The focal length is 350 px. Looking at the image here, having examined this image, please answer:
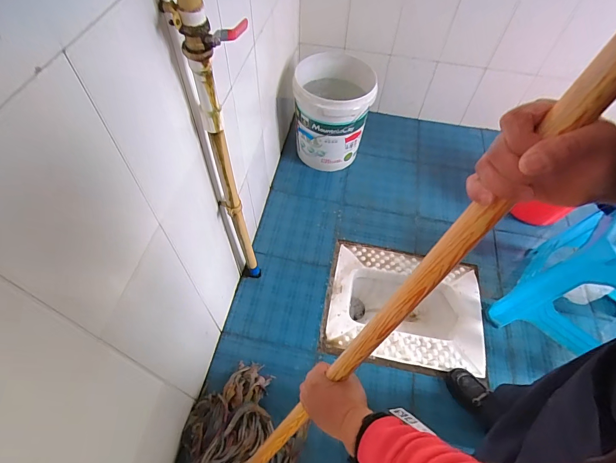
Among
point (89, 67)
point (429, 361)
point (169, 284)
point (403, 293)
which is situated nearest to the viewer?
point (403, 293)

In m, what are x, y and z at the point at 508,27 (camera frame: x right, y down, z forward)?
(0.711, -0.725, 1.227)

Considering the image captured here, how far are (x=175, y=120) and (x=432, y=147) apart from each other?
1.241 metres

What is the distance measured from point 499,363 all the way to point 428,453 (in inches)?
36.17

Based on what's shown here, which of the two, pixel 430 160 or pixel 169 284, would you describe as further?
pixel 430 160

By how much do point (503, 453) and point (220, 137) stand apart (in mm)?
720

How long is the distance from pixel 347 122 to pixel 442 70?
495 mm

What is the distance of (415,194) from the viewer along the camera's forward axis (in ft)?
4.703

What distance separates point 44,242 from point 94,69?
386 mm

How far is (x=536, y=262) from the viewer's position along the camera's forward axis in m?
1.062

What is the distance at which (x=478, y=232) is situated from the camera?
0.987 feet

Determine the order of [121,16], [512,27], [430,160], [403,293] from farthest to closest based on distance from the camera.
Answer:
[430,160] > [512,27] > [121,16] > [403,293]

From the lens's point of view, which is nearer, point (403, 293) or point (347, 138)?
point (403, 293)

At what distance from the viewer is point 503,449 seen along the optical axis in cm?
54.0

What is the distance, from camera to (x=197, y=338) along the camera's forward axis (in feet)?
3.042

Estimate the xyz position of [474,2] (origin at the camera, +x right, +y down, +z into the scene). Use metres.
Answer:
(0.574, -0.785, 1.186)

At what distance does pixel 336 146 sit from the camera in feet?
4.418

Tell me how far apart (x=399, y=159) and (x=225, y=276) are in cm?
93.0

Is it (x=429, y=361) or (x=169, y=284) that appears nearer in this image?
(x=169, y=284)

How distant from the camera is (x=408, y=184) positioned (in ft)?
4.776

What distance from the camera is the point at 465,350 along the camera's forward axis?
3.542 ft

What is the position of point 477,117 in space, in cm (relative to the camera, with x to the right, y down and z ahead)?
(77.9, -52.3, 158.3)

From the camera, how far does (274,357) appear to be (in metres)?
1.043
